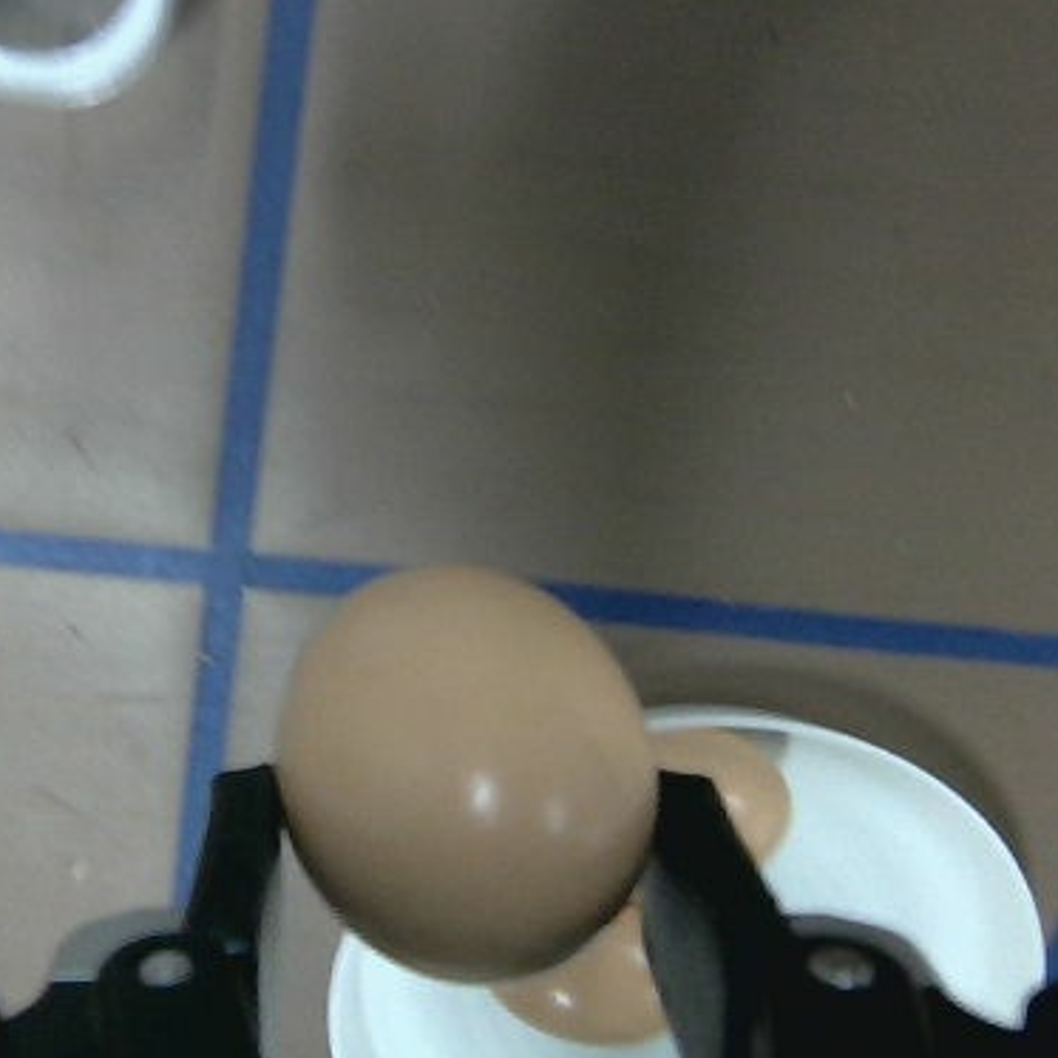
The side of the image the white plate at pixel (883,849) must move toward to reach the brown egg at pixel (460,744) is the left.
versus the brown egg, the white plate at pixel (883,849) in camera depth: farther
